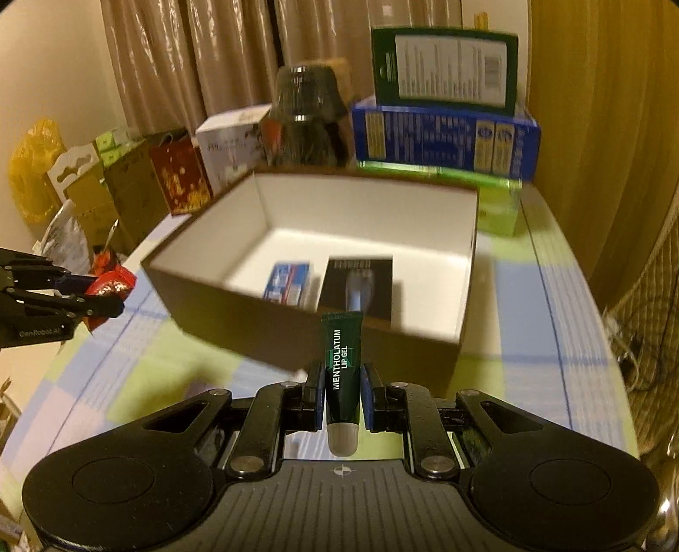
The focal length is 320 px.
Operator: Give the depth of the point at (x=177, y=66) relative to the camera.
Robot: I'd say 117.0cm.
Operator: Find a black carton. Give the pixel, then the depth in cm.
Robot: (x=358, y=287), 35.4cm
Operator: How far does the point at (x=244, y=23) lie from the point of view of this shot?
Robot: Depth: 106.1cm.
